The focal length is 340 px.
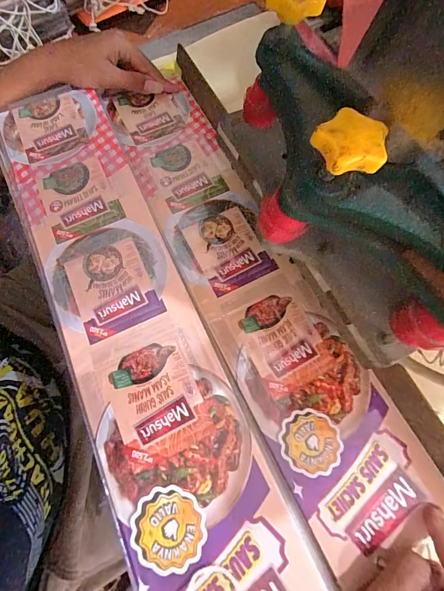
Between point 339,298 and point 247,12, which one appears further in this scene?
point 247,12

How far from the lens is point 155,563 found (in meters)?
0.29

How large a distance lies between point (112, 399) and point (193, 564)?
12.8 centimetres

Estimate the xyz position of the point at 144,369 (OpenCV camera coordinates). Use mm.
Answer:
(-72, 64, 318)

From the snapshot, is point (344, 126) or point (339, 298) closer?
point (344, 126)

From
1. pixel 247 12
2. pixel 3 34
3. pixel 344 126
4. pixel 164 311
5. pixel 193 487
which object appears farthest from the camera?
pixel 247 12

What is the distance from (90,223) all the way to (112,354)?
13.8cm

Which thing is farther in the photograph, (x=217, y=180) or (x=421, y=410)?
(x=217, y=180)

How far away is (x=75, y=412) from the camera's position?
45.2cm

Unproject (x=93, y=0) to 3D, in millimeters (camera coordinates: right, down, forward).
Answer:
(-192, -448, 428)

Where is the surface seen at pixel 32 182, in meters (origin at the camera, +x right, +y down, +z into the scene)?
(-0.214, -0.126, 0.343)

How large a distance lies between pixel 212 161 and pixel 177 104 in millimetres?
105

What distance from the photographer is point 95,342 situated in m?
0.32

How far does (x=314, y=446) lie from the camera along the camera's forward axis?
14.01 inches

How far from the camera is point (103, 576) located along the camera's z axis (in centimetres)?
51.2

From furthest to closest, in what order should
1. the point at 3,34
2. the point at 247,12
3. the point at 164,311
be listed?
the point at 247,12, the point at 3,34, the point at 164,311

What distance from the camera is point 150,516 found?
0.967ft

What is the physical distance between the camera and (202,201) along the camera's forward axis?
39.9 cm

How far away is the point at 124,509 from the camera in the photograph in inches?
11.54

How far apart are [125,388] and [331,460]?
7.63 inches

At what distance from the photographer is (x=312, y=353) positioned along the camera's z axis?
0.38 m

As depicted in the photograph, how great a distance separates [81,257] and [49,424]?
0.664 ft

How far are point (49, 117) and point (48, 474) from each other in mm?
394
